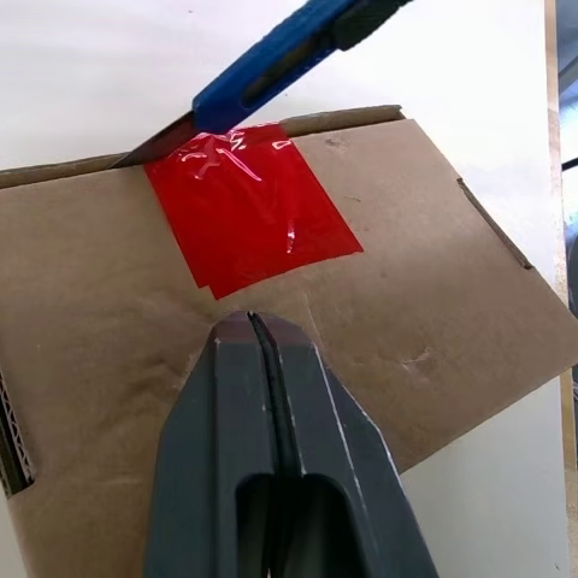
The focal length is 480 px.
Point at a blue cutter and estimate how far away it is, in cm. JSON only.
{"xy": [324, 27], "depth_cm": 9.1}
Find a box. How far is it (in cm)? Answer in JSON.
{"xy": [87, 319], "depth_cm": 9.7}
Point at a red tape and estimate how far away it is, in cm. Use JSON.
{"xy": [252, 217], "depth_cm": 11.9}
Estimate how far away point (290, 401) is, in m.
0.067
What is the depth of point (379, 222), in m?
0.131
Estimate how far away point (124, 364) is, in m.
0.094
